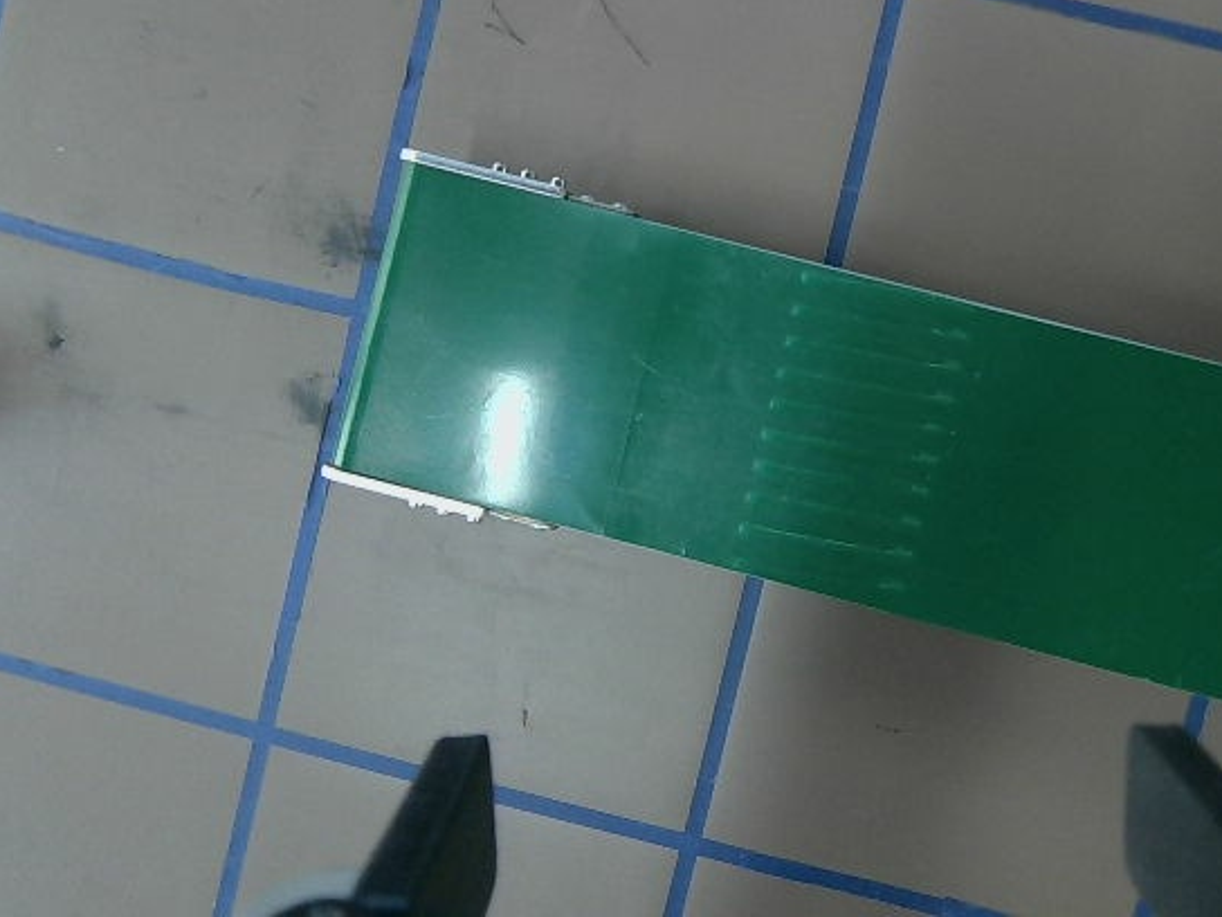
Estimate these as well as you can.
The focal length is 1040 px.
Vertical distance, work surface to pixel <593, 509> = 7.2 centimeters
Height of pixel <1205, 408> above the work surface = 7.4 centimeters
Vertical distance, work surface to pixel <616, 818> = 0.0 centimeters
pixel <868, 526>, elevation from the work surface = 7.4 centimeters
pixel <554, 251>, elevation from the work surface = 7.2 centimeters
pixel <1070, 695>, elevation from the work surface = 0.0 centimeters
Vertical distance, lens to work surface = 55.6 centimeters
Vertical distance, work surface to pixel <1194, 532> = 7.4 centimeters
